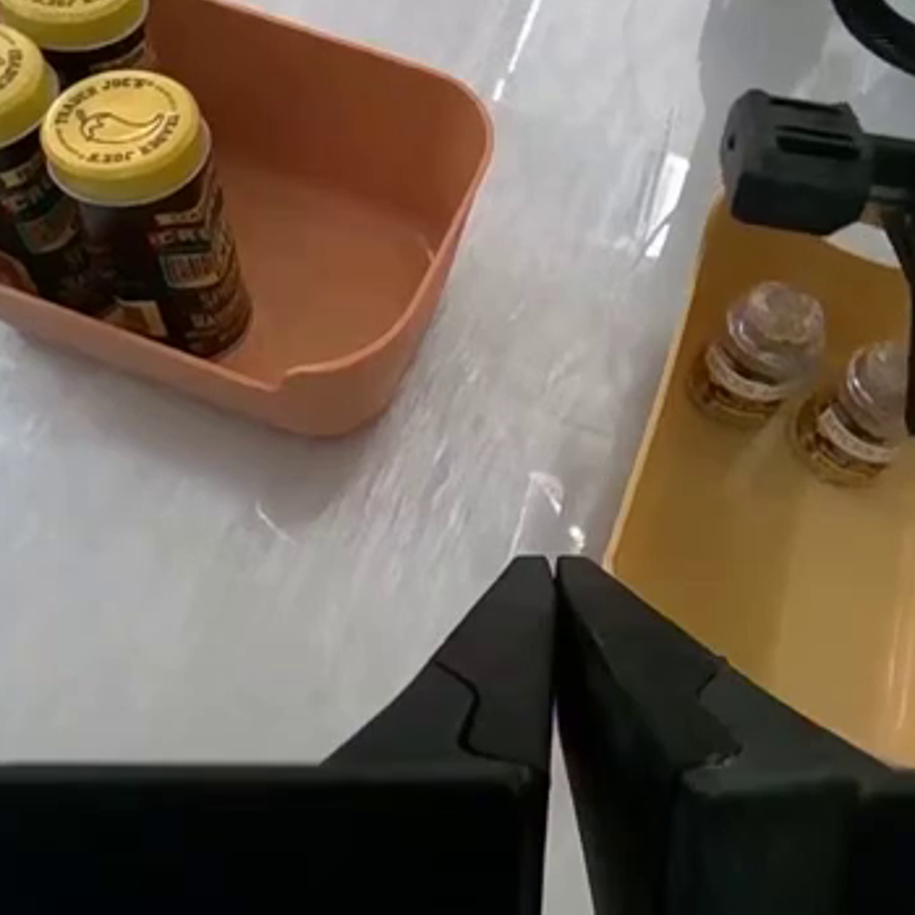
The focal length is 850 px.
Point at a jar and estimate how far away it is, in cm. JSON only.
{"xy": [124, 132], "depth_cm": 25.9}
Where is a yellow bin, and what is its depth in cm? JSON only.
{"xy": [890, 599], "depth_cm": 33.1}
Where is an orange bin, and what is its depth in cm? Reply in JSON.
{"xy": [351, 132], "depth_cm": 36.1}
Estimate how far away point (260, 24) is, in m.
0.334
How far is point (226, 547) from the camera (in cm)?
32.0
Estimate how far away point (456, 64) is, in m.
0.447
